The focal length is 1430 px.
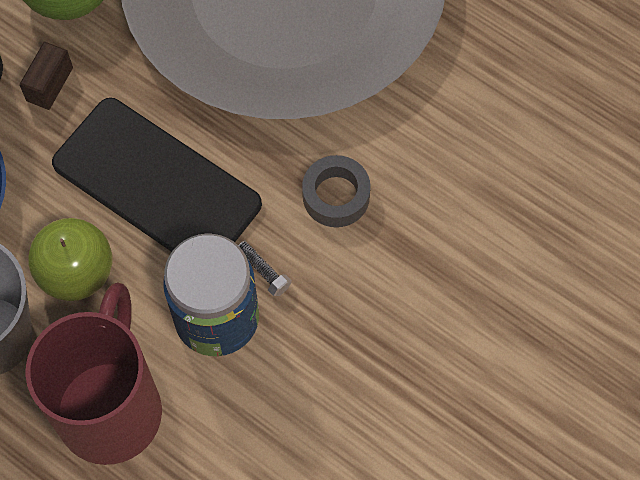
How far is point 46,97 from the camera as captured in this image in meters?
1.094

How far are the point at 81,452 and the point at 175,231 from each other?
0.181 m

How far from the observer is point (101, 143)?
42.96 inches

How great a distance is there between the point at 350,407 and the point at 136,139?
264 millimetres

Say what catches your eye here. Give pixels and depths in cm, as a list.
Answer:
- jar (211, 294): 95.2 cm
- block (46, 75): 108.8 cm

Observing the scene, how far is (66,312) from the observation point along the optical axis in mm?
1049

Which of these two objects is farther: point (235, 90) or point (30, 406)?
point (235, 90)

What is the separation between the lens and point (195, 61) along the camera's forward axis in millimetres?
1112

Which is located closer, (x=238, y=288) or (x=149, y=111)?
(x=238, y=288)

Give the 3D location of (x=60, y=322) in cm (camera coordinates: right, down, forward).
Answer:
(-16.8, 5.4, 93.0)

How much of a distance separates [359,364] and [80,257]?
213 millimetres

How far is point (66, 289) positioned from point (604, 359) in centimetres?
38.9

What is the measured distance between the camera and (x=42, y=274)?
1.012m

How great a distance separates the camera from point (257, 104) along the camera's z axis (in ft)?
3.575

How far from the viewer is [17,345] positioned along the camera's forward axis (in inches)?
39.13

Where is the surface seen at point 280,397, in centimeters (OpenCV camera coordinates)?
(-2.8, 11.3, 102.5)

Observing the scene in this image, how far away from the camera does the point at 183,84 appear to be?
1.092 metres

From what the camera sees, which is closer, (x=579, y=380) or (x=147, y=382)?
(x=147, y=382)
